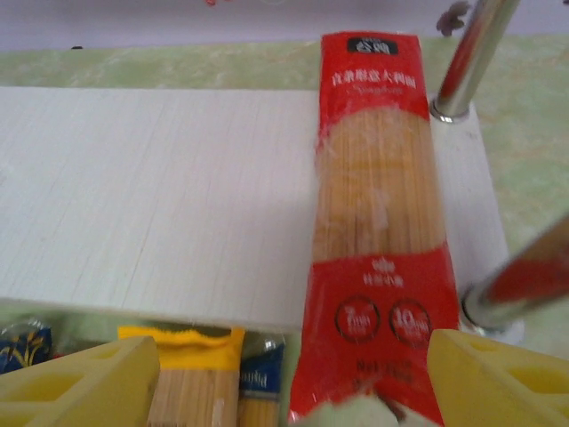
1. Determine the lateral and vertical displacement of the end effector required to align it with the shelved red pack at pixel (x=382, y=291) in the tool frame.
Right by 4.4 cm / down by 3.0 cm.
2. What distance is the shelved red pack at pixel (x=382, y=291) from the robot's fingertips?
8.4 cm.
